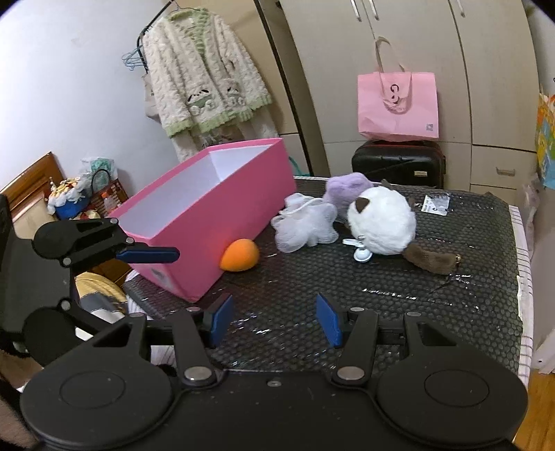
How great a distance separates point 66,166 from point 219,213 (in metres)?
1.392

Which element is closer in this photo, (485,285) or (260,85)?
(485,285)

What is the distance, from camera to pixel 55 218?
987 mm

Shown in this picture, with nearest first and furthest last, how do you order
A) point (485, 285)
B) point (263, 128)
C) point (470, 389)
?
point (470, 389) < point (485, 285) < point (263, 128)

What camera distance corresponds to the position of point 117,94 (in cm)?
117.8

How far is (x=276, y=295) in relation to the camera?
0.289 meters

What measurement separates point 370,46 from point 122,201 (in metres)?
1.374

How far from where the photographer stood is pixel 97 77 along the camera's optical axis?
1041 mm

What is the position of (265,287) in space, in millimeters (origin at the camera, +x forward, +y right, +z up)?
(305, -9, -56)

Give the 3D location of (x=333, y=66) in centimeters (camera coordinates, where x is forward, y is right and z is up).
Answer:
(87.4, 25.0, 72.3)

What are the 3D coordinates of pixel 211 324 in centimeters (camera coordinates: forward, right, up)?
(10.4, -2.6, -3.6)

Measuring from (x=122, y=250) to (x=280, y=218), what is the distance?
0.690ft

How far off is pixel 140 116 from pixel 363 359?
1.750 meters

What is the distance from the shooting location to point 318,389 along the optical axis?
0.051 m

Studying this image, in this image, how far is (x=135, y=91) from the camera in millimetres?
1260

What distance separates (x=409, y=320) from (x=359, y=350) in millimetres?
28

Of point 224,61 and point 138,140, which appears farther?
point 138,140

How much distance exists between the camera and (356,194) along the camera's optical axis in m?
0.293

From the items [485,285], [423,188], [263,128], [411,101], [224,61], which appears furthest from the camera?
[263,128]

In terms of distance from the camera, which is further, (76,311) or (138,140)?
(138,140)

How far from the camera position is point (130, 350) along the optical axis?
61 mm

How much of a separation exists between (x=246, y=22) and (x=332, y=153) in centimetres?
84.1

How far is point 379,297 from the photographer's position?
0.242 meters
